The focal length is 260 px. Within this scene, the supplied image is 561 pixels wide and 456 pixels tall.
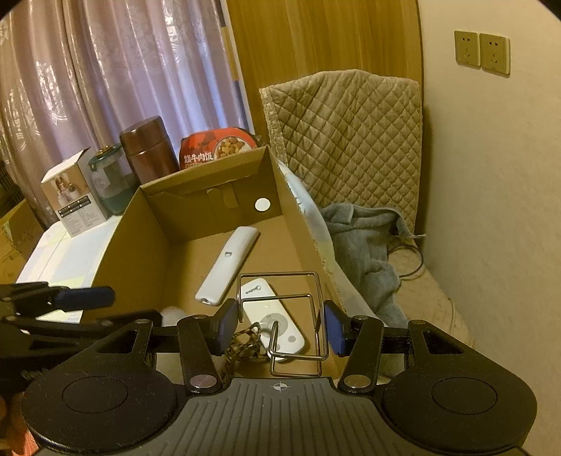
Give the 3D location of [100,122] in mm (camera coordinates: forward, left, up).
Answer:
(1098, 995, 669)

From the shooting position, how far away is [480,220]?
1.733 ft

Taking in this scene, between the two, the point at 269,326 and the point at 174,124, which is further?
the point at 174,124

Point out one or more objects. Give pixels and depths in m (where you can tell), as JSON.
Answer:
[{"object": "quilted cover", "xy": [344, 140], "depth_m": 0.592}, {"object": "box", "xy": [140, 246], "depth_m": 0.329}, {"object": "small carton", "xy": [72, 196], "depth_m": 0.498}, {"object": "clear acrylic stand", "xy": [317, 296]}]

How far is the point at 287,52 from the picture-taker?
493 mm

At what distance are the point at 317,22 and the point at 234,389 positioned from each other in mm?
683

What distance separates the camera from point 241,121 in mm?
1324

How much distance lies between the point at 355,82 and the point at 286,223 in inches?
15.52

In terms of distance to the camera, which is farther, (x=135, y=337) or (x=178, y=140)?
(x=178, y=140)

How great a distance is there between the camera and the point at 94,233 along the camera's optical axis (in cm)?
54.2

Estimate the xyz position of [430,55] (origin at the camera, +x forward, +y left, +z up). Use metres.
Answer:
(0.485, -0.408, 0.504)

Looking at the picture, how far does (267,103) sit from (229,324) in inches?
21.13

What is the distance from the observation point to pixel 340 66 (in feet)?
1.733

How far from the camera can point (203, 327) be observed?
94 millimetres

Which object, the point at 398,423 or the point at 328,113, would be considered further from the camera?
the point at 328,113

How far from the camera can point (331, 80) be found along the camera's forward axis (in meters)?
0.512

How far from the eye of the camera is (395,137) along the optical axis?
1.936 feet

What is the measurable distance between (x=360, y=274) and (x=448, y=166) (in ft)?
1.313
